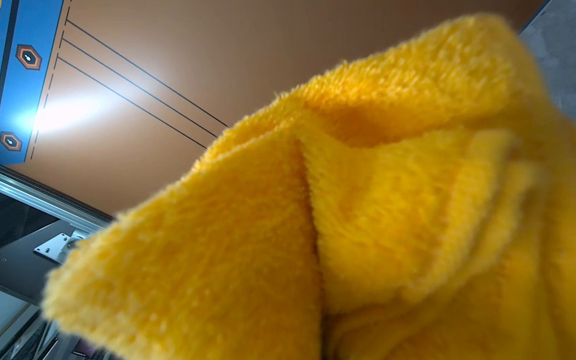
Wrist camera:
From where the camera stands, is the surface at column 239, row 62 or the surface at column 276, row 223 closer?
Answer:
The surface at column 276, row 223
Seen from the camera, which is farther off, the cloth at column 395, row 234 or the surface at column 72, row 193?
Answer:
The surface at column 72, row 193
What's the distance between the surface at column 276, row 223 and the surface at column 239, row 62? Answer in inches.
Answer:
20.6 inches
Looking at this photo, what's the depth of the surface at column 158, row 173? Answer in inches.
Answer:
23.7 inches
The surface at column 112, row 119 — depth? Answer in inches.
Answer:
21.3 inches
